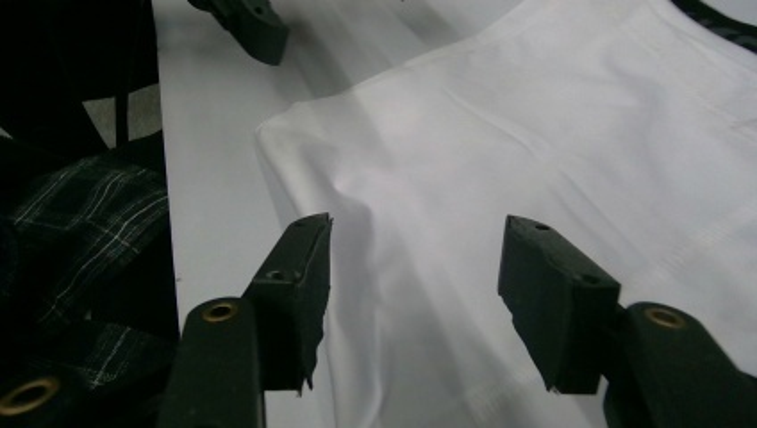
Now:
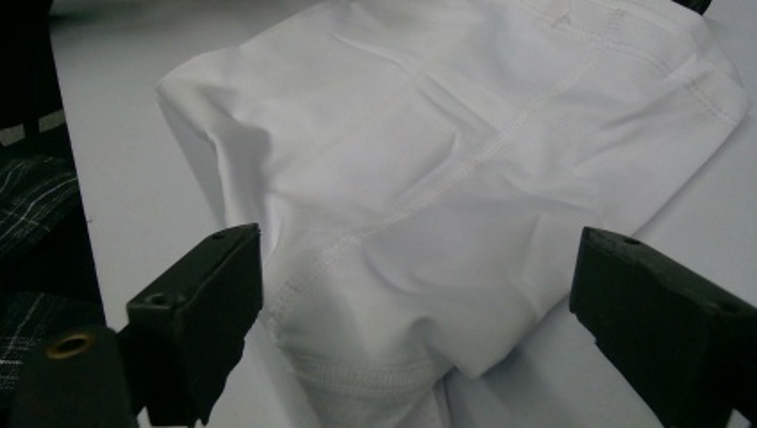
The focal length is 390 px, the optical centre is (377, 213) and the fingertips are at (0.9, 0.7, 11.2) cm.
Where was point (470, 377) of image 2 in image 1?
out of view
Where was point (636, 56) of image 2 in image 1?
out of view
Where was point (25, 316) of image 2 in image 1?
[112, 350]
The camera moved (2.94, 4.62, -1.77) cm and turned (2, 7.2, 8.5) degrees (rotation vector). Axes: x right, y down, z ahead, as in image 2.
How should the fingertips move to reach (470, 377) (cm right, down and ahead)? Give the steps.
In image 1: out of view, so can't triangulate
Estimated depth ~ 11.7 cm
Right of the camera = (x - centre x) * depth / focal length = (470 - 377) * 11.7 / 390 = 2.8 cm
Down from the camera = (y - centre y) * depth / focal length = (377 - 213) * 11.7 / 390 = 4.9 cm
From the fingertips = (right, down, depth) - fingertips = (2.8, 4.9, 11.7) - (0.9, 0.7, 11.2) = (1.9, 4.2, 0.5) cm
Is that point where the fingertips would close? no
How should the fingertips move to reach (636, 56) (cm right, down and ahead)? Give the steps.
In image 1: out of view, so can't triangulate
Estimated depth ~ 18.5 cm
Right of the camera ~ 12.4 cm
Down from the camera ~ -7.6 cm
From the fingertips = (right, down, depth) - fingertips = (12.4, -7.6, 18.5) - (0.9, 0.7, 11.2) = (11.5, -8.3, 7.3) cm
Is that point where the fingertips would close? no
